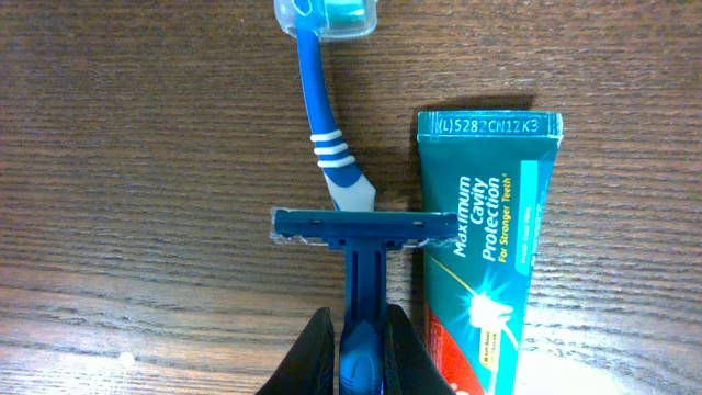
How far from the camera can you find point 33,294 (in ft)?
0.380

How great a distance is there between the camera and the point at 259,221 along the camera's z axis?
0.107m

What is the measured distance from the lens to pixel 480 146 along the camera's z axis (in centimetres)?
8.8

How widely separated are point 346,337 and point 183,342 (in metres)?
0.066

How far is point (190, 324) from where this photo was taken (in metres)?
0.113

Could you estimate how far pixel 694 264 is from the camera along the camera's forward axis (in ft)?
0.326

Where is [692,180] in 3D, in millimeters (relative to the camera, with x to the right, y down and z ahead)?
(94, -4, 96)

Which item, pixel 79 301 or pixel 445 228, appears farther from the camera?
pixel 79 301

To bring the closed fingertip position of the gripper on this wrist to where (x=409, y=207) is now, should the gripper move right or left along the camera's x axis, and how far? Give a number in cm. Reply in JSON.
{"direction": "right", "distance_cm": 1.8}

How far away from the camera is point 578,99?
0.314 ft

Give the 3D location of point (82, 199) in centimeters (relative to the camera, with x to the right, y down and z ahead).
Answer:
(-8.3, 0.1, 11.0)

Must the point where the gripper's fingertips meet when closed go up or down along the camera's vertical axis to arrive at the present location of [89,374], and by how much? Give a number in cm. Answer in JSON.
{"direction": "down", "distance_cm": 2.5}

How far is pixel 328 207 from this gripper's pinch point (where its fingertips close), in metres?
0.033

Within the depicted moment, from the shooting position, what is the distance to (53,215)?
4.38 inches

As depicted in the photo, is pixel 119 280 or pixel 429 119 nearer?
pixel 429 119

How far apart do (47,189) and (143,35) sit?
57 mm

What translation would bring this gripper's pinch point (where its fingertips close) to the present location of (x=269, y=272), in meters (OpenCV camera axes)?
(-0.024, -0.011, 0.014)

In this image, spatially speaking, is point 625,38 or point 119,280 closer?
point 625,38

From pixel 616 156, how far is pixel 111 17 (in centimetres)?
14.8

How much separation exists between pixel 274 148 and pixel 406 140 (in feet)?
0.124

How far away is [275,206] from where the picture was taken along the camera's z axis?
0.347 ft

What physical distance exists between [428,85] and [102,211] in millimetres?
105

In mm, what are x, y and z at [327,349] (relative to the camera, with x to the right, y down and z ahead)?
(-4, 33, 77)

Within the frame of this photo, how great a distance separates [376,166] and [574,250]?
0.062 m

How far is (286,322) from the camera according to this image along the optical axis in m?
0.111
